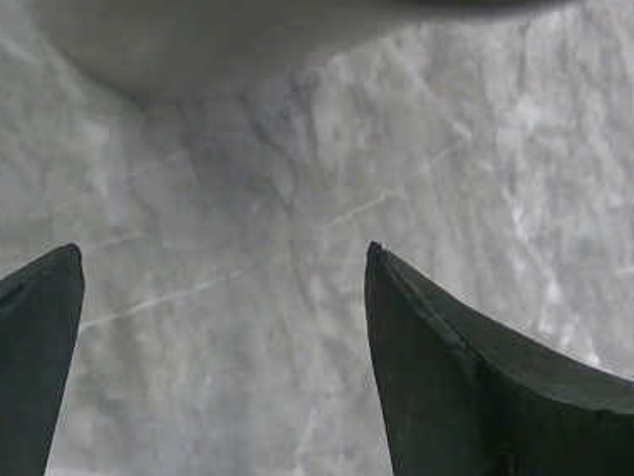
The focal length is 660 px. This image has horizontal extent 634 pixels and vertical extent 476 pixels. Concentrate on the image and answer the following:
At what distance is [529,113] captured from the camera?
26.2 cm

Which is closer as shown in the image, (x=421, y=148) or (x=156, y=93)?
(x=156, y=93)

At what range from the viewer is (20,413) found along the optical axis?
10.9cm

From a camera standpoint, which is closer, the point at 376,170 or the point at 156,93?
the point at 156,93

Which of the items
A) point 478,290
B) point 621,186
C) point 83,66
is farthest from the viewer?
point 621,186

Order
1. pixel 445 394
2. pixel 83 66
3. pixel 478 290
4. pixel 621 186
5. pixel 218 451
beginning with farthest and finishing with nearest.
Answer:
pixel 621 186 → pixel 478 290 → pixel 218 451 → pixel 83 66 → pixel 445 394

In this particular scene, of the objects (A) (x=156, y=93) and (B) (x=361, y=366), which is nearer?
(A) (x=156, y=93)

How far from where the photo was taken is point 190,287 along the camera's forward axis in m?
0.21

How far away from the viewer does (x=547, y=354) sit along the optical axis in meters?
0.09

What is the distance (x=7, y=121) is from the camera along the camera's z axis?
0.19 meters

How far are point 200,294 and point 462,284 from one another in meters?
0.10

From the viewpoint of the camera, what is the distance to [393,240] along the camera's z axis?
0.24m

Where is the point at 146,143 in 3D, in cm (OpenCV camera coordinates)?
(-5.4, -3.0, 20.4)

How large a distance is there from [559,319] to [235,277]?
0.447ft

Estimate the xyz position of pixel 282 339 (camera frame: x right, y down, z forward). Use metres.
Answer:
(-0.012, 0.034, 0.230)

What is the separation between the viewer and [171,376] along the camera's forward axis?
0.705ft

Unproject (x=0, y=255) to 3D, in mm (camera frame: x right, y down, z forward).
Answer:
(-95, 6, 190)

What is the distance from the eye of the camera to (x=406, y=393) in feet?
0.38

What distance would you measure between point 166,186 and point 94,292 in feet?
0.13

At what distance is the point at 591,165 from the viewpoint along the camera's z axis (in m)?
0.28

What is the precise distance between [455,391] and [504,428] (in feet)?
0.05

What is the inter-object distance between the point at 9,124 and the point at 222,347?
0.10 m

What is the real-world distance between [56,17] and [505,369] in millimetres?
140
